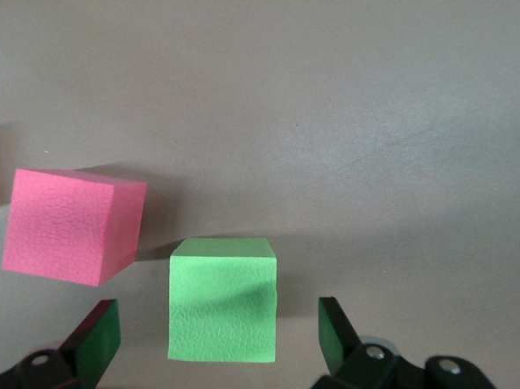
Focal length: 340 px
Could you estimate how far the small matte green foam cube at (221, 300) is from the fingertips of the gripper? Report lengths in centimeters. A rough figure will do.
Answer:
3 centimeters
